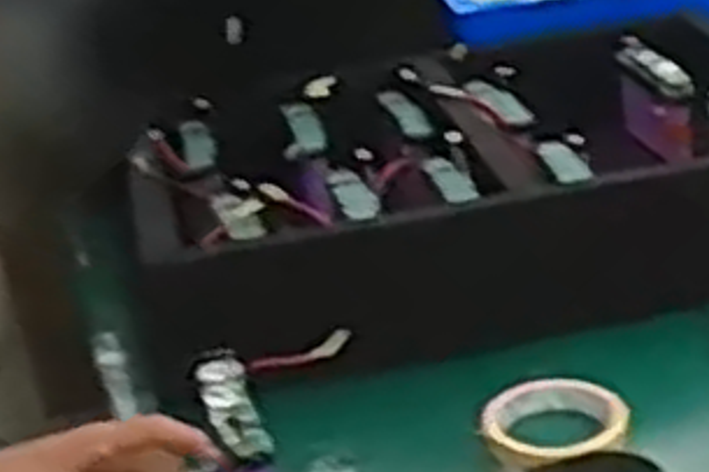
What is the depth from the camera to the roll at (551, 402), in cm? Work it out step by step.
Opposite edges: (478, 434), (626, 402)
Physical size parallel to the image plane ≈ 10.0 cm
Apparent size = √((626 - 478)² + (434 - 402)²) = 151 px
Focal length ≈ 1520 px
Depth = focal length × physical size / apparent size = 1520 × 10.0 / 151 = 100.7 cm
